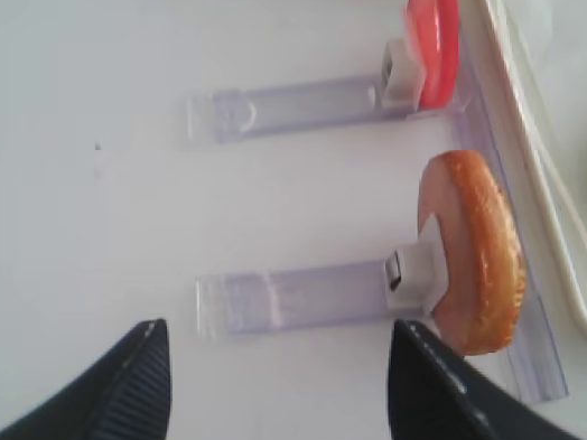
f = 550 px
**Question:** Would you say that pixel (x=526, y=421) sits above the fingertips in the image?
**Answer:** No.

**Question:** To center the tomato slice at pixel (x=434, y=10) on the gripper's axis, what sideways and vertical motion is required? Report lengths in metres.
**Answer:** To center the tomato slice at pixel (x=434, y=10) on the tool axis, the gripper moves 0.085 metres right and 0.064 metres up.

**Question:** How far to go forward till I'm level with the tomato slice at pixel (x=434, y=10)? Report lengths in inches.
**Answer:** Still 8.1 inches.

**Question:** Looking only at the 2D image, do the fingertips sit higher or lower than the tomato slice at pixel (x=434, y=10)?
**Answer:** In the 2D image, the fingertips appear lower than the tomato slice at pixel (x=434, y=10).

